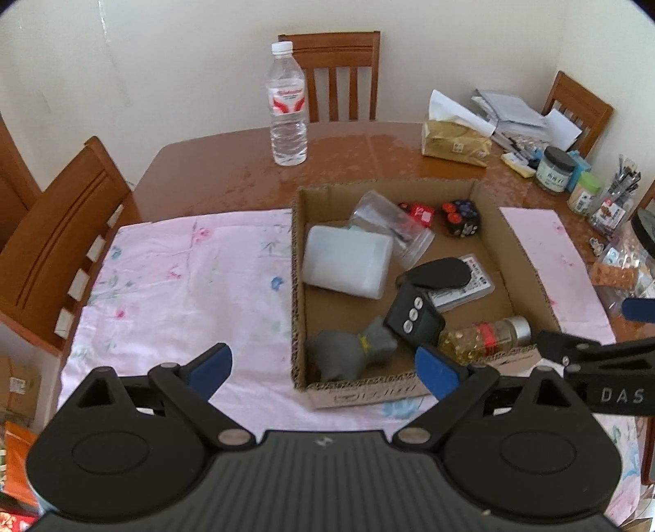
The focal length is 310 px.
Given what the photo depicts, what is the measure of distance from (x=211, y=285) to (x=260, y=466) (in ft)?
1.11

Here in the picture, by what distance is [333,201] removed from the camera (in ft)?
1.25

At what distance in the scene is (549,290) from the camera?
0.34 metres

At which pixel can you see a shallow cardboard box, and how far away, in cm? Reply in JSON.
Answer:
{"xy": [297, 287], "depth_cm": 27.5}

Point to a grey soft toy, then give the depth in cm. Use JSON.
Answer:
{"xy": [348, 348], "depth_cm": 25.6}

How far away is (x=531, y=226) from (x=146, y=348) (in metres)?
0.58

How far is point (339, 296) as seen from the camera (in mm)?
333

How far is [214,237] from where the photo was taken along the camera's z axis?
0.41 meters

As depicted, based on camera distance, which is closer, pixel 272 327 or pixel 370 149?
pixel 272 327

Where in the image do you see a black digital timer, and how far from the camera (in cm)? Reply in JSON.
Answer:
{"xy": [414, 315], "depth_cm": 27.6}

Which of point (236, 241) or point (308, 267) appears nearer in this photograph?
point (308, 267)

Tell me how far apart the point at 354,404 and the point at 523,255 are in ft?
0.78

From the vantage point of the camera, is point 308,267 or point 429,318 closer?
point 429,318

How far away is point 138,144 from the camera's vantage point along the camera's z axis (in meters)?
1.21

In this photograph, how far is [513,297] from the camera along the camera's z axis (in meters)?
0.31

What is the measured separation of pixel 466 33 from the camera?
87.2 cm

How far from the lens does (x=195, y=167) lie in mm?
540

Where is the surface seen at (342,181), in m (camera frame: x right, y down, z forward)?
(0.030, -0.153, 0.485)

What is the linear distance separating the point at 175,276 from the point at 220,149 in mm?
334

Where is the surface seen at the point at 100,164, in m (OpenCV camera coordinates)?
(-0.439, -0.217, 0.451)
